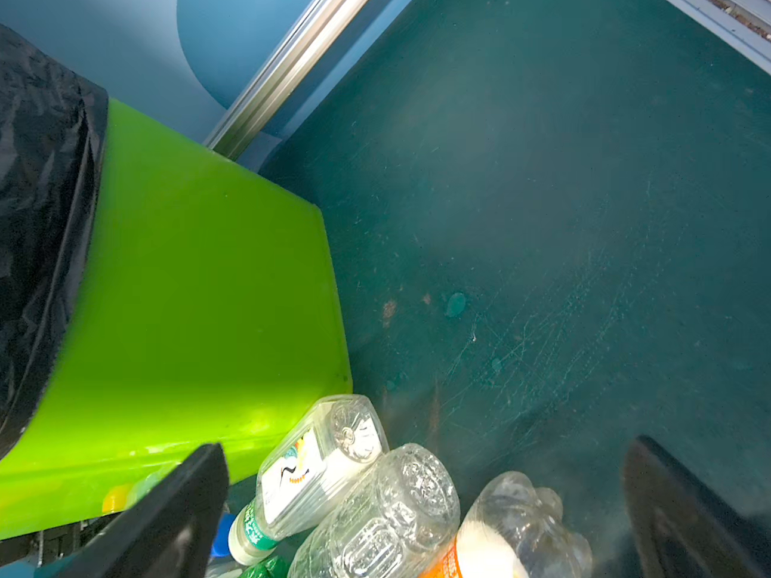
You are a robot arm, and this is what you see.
<question>The orange-labelled bottle at (487,574), left or right of the fingertips, and how much, in metres?</question>
<answer>right: 0.040 metres</answer>
<question>How much reach is still needed along the approach axis to get level with the orange-labelled bottle at (487,574), in metres?</question>
<answer>0.043 metres</answer>
<question>Looking at the wrist camera feed, what's the up/down separation between the orange-labelled bottle at (487,574) and the gripper's pointing line, in metres?</question>
<answer>down: 0.140 metres</answer>
